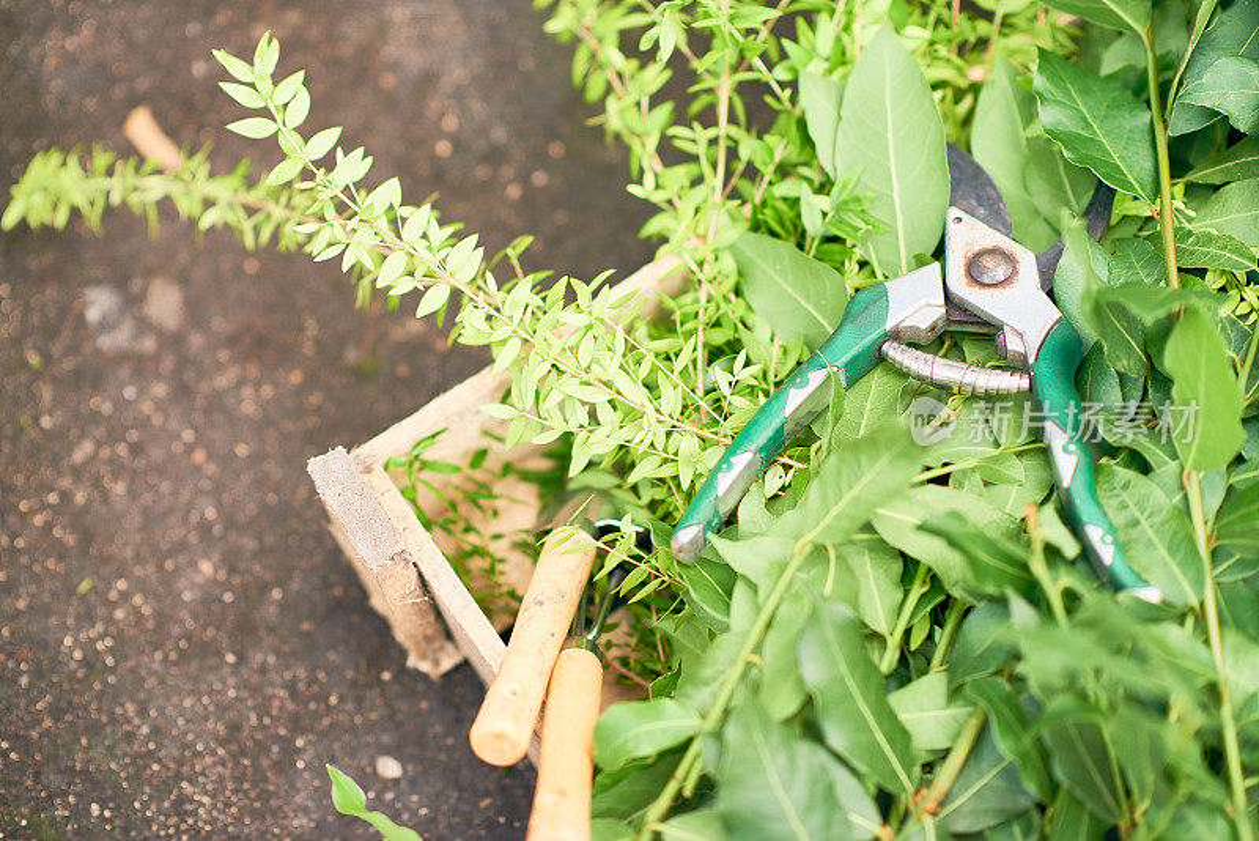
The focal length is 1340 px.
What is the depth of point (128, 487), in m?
0.708
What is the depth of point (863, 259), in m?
0.564
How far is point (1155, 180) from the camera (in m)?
0.514
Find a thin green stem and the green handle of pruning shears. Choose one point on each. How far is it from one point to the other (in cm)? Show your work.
Thin green stem: at (1162, 161), depth ≈ 51.2 cm
Green handle of pruning shears: at (1078, 457), depth ≈ 46.7 cm
Gap in the image plane ≈ 12.1 cm
Depth gap = 51.2 − 46.7 = 4.5 cm
Straight-line distance = √(gap in the image plane² + depth gap²) = √(12.1² + 4.5²) = 12.9 cm
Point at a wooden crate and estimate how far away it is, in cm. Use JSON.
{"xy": [417, 552], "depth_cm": 53.8}
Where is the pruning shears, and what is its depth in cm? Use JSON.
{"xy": [923, 315], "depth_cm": 50.6}
